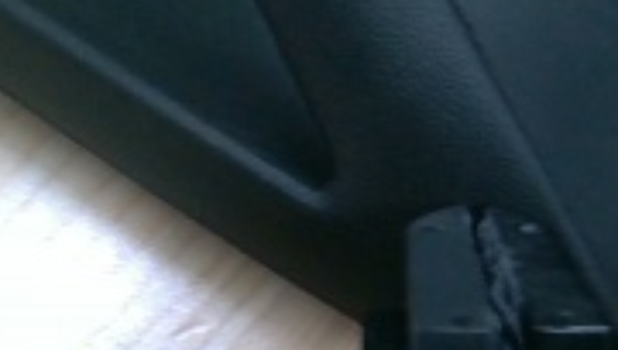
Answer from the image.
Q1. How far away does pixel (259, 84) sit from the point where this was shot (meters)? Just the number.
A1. 0.110

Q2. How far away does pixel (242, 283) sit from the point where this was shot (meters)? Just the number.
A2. 0.132

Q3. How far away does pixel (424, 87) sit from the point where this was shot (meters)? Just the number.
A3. 0.092

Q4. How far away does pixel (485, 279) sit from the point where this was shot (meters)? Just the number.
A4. 0.083

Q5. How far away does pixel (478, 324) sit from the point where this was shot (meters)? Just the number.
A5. 0.073

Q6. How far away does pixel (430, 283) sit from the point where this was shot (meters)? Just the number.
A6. 0.080

